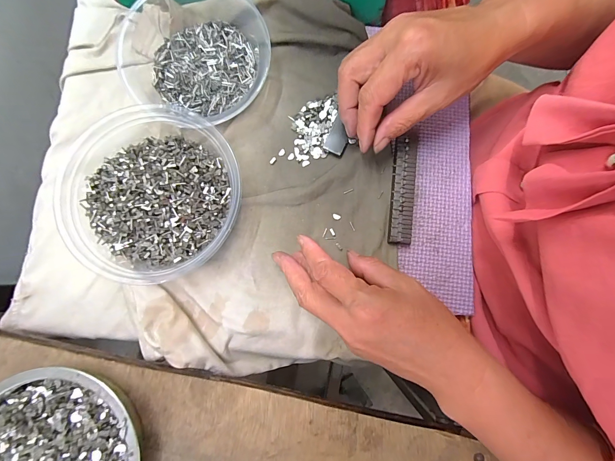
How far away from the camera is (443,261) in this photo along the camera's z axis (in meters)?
0.272

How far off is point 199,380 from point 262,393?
48mm

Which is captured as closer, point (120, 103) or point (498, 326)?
point (498, 326)

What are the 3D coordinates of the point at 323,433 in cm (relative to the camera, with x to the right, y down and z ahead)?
(1.2, 14.7, 22.6)

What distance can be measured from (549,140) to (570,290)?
9.8 centimetres

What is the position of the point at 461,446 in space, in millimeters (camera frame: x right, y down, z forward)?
(112, 157, 226)

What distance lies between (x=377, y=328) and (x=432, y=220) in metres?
0.130

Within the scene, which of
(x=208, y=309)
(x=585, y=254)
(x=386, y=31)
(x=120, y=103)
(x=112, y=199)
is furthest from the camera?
(x=120, y=103)

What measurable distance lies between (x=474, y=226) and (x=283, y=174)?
0.177 meters

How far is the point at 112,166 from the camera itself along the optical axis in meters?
0.247

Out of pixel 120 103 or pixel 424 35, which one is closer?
pixel 424 35

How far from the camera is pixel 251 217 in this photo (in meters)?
0.277

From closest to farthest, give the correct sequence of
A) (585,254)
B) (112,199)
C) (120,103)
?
(585,254), (112,199), (120,103)

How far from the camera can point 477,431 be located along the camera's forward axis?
20.1 centimetres

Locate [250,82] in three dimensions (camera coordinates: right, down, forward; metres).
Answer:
(-0.051, -0.132, 0.277)

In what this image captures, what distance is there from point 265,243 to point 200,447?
0.158 m

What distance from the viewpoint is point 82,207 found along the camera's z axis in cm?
24.1

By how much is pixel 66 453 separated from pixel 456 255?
0.320 meters

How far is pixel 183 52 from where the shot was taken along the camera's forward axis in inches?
11.08

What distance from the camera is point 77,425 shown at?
0.205 meters

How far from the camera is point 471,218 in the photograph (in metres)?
0.278

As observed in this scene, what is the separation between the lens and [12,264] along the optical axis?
1.454ft

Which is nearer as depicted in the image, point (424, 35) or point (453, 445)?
point (424, 35)
